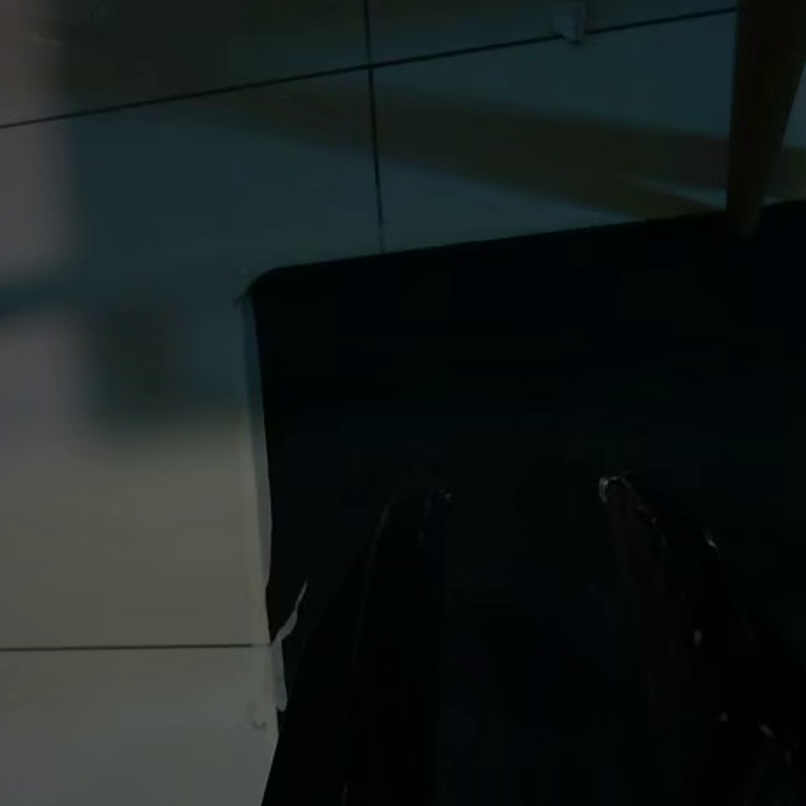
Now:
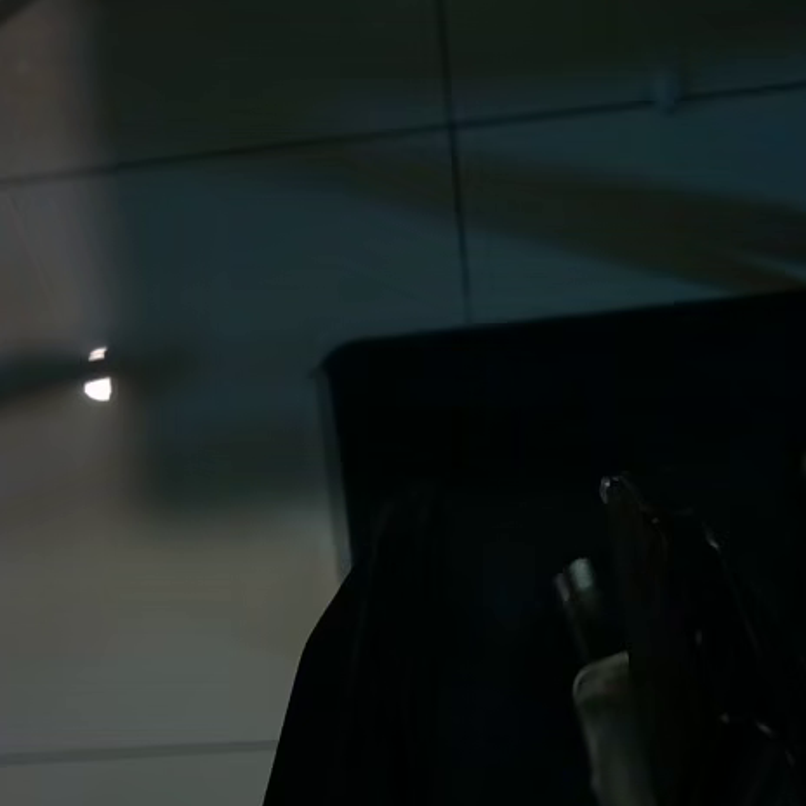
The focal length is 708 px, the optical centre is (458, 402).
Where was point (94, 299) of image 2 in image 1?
[54, 234]
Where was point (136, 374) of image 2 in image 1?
[86, 300]
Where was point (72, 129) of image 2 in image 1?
[40, 81]
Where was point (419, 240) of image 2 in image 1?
[338, 173]
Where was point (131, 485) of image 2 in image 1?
[79, 401]
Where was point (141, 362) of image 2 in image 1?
[91, 289]
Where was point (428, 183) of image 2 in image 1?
[348, 119]
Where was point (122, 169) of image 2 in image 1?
[82, 116]
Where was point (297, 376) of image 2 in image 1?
[225, 300]
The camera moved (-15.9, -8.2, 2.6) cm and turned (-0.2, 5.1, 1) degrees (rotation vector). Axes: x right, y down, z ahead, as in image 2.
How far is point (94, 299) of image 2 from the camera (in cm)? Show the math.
Same point in image 1: (54, 234)
Lens distortion: small
Without the rotation = (54, 234) rotated by (0.2, -5.1, -1) degrees = (-38, 230)
Disparity in x = -38 - 94 = -132 px
Pixels from centre = -38 - 458 = -496 px
Depth = (focal length * move right - pixels from centre * move ahead) / disparity = (708 * (-15.9) - (-496) * 2.6) / (-132) = (-11257.2 - (-1289.6)) / (-132) = -9967.6 / (-132) = 75.5 cm
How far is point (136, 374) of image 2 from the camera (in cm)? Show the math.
Same point in image 1: (86, 300)
Lens distortion: small
Without the rotation = (86, 300) rotated by (0.2, -5.1, -1) degrees = (-1, 299)
Disparity in x = -1 - 136 = -137 px
Pixels from centre = -1 - 458 = -459 px
Depth = (focal length * move right - pixels from centre * move ahead) / disparity = (708 * (-15.9) - (-459) * 2.6) / (-137) = (-11257.2 - (-1193.4)) / (-137) = -10063.8 / (-137) = 73.5 cm
